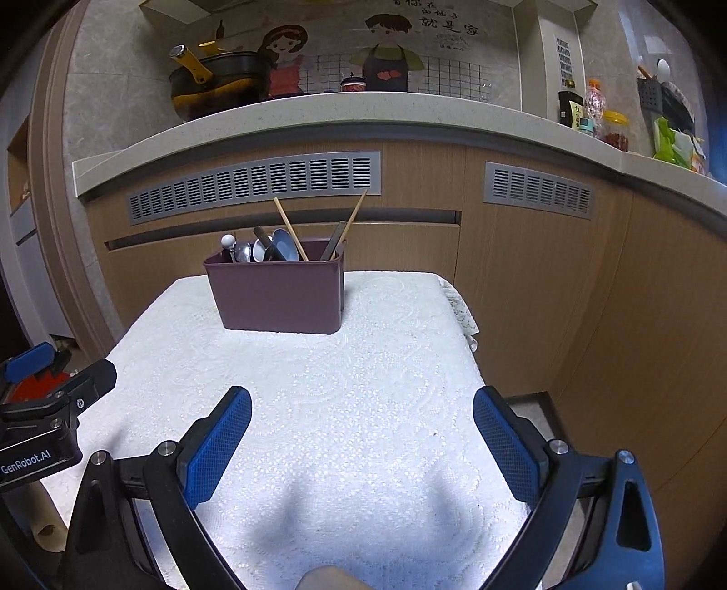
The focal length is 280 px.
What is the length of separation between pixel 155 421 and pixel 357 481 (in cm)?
22.9

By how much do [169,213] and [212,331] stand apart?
325 mm

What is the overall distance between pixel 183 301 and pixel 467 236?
1.821 ft

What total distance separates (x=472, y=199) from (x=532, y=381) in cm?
58.5

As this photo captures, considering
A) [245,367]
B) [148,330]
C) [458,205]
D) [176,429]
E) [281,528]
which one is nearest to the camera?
[281,528]

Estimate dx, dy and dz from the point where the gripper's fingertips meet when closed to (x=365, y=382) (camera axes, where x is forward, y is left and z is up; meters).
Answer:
(0.167, -0.003, -0.044)

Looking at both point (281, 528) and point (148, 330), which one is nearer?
point (281, 528)

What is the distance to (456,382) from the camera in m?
0.29

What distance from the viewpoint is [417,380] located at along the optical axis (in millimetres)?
297

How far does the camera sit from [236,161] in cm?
43.2

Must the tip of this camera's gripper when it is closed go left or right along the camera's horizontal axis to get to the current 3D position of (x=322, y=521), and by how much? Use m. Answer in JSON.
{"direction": "left", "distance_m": 0.031}

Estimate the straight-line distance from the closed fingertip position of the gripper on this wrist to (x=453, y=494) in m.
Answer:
0.15

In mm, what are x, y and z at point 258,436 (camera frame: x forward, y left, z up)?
(233, 98, -122)

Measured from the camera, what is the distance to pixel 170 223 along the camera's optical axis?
0.49 m

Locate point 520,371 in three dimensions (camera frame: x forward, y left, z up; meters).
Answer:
(0.690, -0.450, -0.181)

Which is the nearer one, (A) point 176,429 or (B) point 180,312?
(A) point 176,429

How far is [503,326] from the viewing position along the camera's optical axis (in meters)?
0.61

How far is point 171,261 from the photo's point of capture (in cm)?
53.7

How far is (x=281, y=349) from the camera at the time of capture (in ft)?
1.13

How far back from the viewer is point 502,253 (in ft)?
1.68

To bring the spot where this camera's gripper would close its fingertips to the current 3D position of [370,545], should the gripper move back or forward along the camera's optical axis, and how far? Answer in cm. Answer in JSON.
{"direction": "forward", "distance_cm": 2.0}

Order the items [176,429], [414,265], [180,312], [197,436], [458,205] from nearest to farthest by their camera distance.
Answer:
[197,436] → [176,429] → [180,312] → [458,205] → [414,265]

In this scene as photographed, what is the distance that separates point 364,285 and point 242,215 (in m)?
0.27

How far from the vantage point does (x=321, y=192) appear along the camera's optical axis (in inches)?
18.38

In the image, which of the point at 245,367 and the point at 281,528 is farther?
the point at 245,367

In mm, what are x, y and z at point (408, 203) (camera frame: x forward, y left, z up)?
(475, -83, 188)

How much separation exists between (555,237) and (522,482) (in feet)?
1.96
